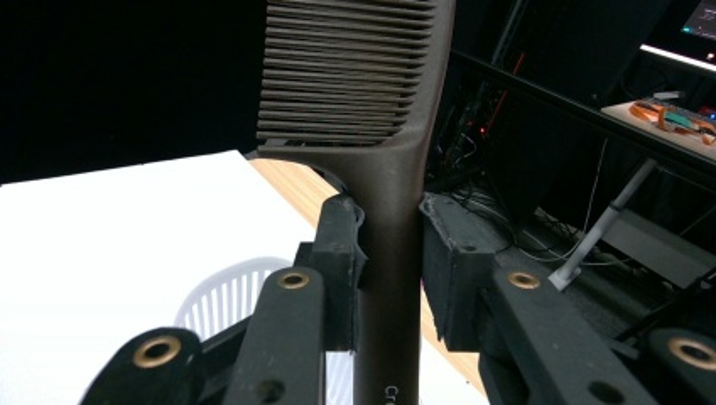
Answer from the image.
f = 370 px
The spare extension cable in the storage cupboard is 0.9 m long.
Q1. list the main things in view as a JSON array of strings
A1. ["dark brown comb", "gripper fingers", "white slotted basket", "white tabletop", "desk", "screen", "cables"]

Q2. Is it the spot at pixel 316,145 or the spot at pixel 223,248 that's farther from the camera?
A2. the spot at pixel 223,248

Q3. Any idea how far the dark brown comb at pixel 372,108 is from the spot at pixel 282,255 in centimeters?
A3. 29.5 cm

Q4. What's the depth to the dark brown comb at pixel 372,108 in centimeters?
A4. 9.5 cm

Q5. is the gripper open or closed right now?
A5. It's closed on the handle of a dark comb.

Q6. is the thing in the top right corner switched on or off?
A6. on, it's lit up

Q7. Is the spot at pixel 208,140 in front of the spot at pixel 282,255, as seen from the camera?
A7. no

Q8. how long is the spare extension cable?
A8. 0.9 m

